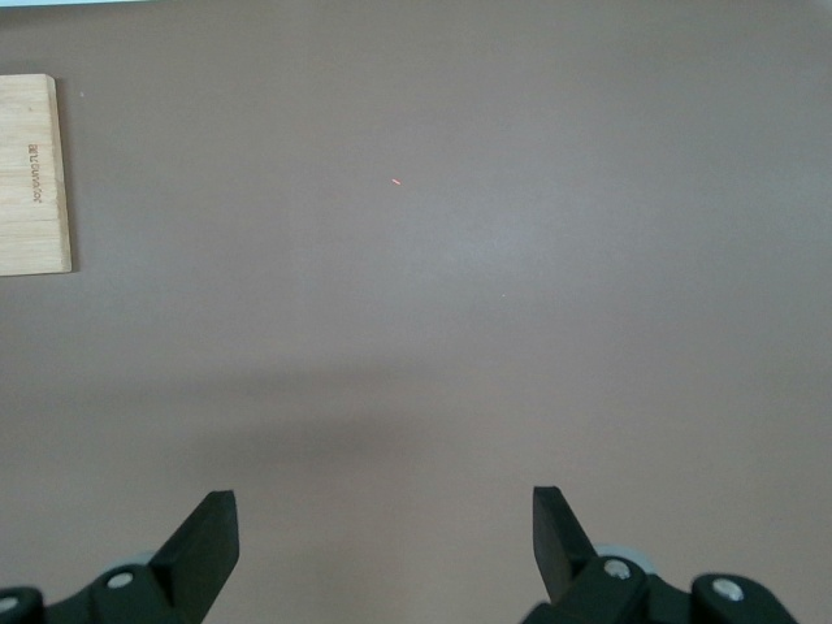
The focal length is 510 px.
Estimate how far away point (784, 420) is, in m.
0.655
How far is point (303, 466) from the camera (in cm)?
65.6
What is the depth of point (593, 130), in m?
0.638
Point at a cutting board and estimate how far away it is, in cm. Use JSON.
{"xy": [33, 195], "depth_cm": 61.7}
